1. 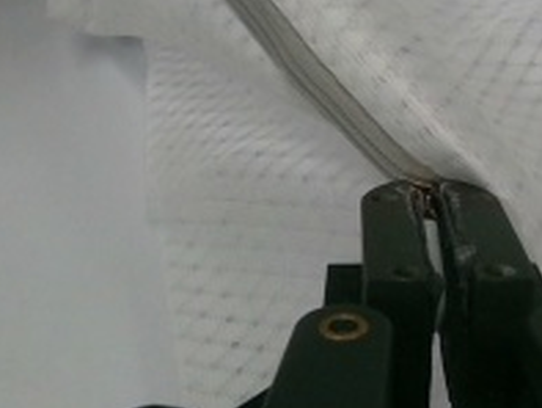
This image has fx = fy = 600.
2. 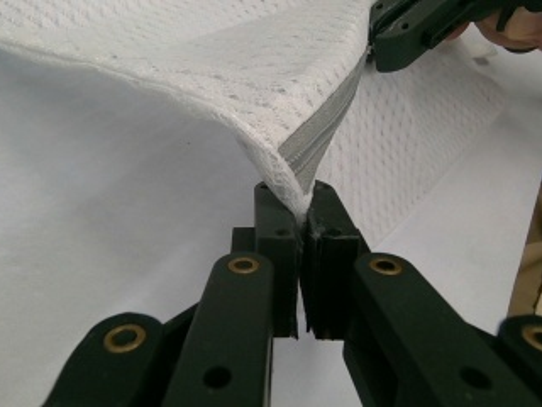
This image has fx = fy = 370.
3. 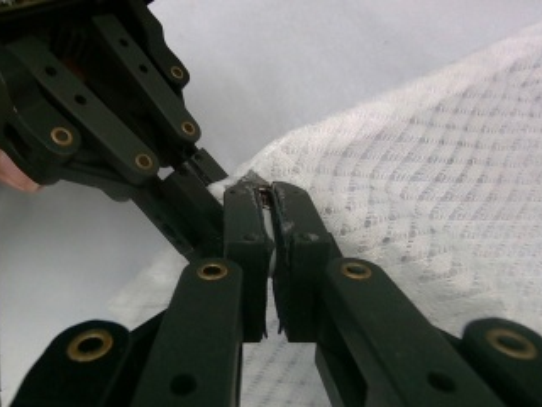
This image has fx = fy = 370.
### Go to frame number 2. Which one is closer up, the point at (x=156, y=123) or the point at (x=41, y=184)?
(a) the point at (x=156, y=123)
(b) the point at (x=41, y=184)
b

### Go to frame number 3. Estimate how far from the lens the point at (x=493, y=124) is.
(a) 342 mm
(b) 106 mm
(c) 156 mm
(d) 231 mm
c

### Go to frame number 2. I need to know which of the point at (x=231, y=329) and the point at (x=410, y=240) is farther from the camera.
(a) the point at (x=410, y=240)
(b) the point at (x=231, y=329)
a

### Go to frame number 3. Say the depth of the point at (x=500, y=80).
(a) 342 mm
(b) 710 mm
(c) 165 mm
c

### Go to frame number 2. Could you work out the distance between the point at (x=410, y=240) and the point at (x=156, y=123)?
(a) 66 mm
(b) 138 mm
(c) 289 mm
b

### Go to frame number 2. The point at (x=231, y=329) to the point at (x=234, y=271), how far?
16 mm

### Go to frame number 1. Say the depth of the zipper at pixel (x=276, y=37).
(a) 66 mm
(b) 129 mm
b

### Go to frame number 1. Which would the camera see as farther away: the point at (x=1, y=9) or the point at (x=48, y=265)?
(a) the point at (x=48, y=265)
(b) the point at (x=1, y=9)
b

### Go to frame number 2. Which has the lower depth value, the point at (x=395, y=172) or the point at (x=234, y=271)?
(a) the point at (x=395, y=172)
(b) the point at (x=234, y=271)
b

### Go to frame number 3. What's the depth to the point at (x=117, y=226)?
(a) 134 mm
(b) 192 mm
b

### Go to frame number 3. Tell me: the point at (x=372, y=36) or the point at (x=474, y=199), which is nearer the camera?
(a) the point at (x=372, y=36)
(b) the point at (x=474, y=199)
b

